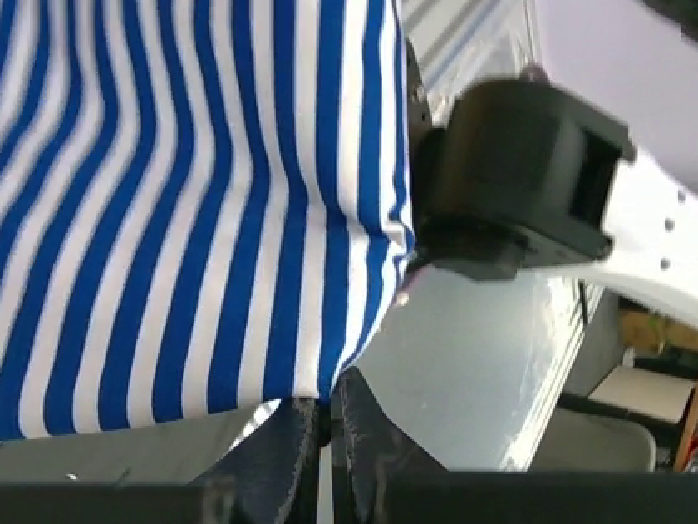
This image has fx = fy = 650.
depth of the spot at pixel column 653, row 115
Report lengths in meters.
It's roughly 0.595 meters from the lens.
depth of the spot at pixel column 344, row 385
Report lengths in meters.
It's roughly 0.120 meters from the lens.
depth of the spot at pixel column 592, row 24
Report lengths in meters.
It's roughly 0.570 meters from the lens.
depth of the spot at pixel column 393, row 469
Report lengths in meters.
It's roughly 0.082 meters from the lens.
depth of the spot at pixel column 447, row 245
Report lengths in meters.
It's roughly 0.296 meters from the lens.
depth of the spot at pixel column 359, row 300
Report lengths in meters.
It's roughly 0.147 meters from the lens.
